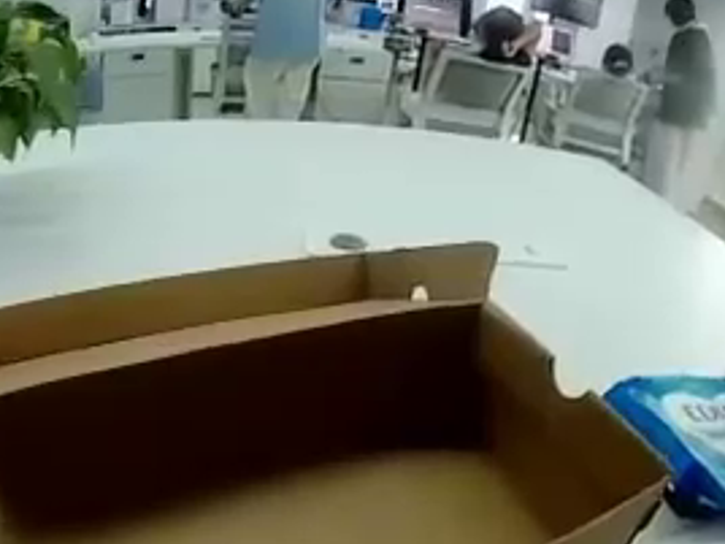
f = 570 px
Quick one: depth of the spot at pixel x=615, y=318? -> 532 mm or so.
Quick one: depth of the spot at pixel x=423, y=115? -> 2584 mm or so.
Quick one: depth of the spot at pixel x=585, y=77? -> 2857 mm or so.
Quick one: depth of the spot at pixel x=277, y=52? -> 2625 mm or so.
Quick one: depth of the spot at pixel x=44, y=334? -> 352 mm or so.
